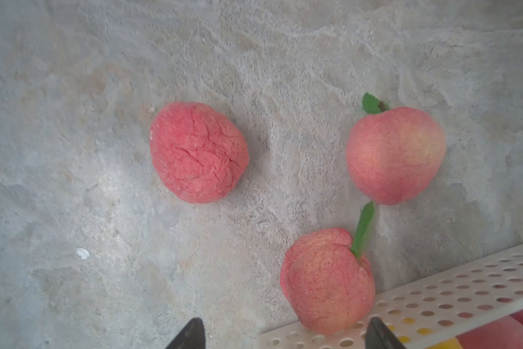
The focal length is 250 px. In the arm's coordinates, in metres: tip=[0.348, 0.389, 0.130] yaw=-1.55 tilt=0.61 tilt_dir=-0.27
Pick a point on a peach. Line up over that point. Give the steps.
Peach: at (326, 283)
Going straight down, the gripper lands at: (258, 269)
Error right in the image ≈ 0.037 m
Error up in the image ≈ 0.001 m
Image right, in the arm's axes = (cos(yaw), sin(yaw)) = (cos(-1.55), sin(-1.55)) = (0.021, -1.000)
Image up, in the arm's axes = (-sin(yaw), cos(yaw)) = (1.000, 0.021)
Move = error right · image right + error up · image up = 0.037 · (0.021, -1.000) + 0.001 · (1.000, 0.021) = (0.002, -0.037) m
Goal = tip + move = (0.348, 0.389) + (0.002, -0.037) = (0.350, 0.352) m
Length of the move = √(0.002² + (-0.037)²) = 0.037 m
Lined up already (within 0.02 m)? 0.037 ≥ 0.02, so no
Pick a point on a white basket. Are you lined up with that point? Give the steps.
White basket: at (474, 287)
Going straight down, the gripper lands at: (258, 269)
Error right in the image ≈ 0.148 m
Error up in the image ≈ -0.006 m
Image right, in the arm's axes = (cos(yaw), sin(yaw)) = (cos(-1.55), sin(-1.55)) = (0.021, -1.000)
Image up, in the arm's axes = (-sin(yaw), cos(yaw)) = (1.000, 0.021)
Move = error right · image right + error up · image up = 0.148 · (0.021, -1.000) + (-0.006) · (1.000, 0.021) = (-0.003, -0.148) m
Goal = tip + move = (0.348, 0.389) + (-0.003, -0.148) = (0.345, 0.241) m
Length of the move = √((-0.003)² + (-0.148)²) = 0.148 m
Lined up (within 0.02 m)? 0.148 ≥ 0.02, so no
